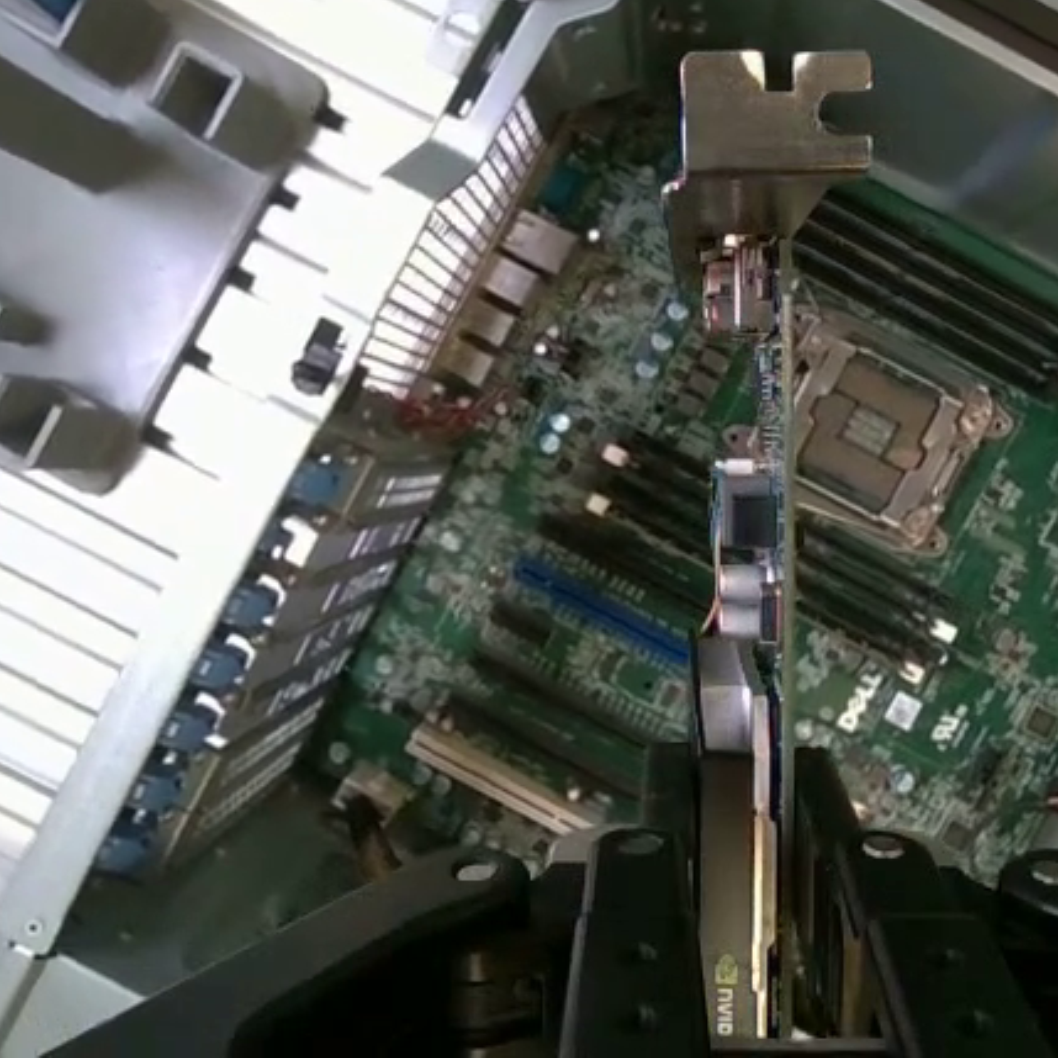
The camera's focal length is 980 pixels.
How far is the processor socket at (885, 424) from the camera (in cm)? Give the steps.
True span ≈ 7.3 cm
Opposite edges: (843, 520), (917, 355)
Span in the image = √((917 - 843)² + (520 - 355)²) = 181 px
Depth = focal length · true span / span in the image = 980 · 7.3 / 181 = 39.5 cm
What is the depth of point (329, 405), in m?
0.251
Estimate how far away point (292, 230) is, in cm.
42.0
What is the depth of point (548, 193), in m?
0.390
